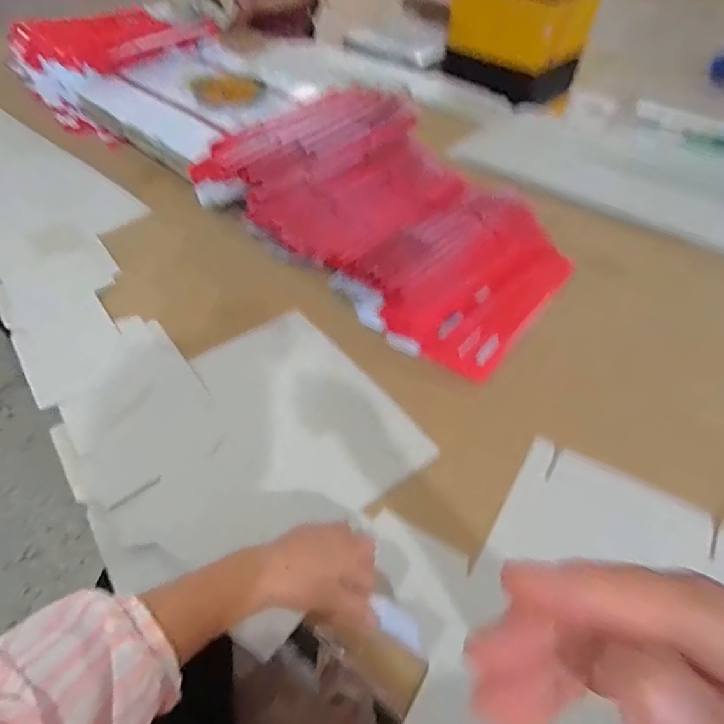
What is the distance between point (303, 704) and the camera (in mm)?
647

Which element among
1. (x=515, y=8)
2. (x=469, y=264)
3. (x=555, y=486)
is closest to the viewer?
(x=555, y=486)

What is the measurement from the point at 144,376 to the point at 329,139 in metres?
0.52

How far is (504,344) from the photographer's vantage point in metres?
0.72

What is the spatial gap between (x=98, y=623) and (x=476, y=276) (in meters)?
0.63

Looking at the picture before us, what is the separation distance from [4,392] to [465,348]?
148.1 cm

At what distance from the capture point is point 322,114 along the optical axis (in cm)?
88.9

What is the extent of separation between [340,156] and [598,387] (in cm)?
56.8

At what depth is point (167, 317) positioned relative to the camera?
802 millimetres

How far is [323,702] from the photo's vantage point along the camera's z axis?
0.66 metres

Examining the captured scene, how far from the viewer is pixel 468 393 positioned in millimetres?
693

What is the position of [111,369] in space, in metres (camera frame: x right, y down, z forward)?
(-0.332, 0.010, 0.668)

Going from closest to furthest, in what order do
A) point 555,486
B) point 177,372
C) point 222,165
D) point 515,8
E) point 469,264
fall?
point 555,486 < point 177,372 < point 469,264 < point 222,165 < point 515,8

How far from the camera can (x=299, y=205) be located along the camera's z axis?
2.731ft

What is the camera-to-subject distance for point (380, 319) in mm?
751

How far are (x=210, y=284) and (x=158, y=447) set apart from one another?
32.1 centimetres

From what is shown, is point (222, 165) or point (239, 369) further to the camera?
point (222, 165)

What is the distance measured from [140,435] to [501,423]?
45.4 cm

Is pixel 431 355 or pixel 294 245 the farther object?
pixel 294 245

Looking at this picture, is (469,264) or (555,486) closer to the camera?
(555,486)

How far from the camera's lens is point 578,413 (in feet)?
2.02

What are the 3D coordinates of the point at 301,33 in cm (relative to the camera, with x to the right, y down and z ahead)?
(-22.0, -119.1, 182.7)

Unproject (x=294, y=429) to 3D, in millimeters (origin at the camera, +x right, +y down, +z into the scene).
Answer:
(-85, 84, 633)
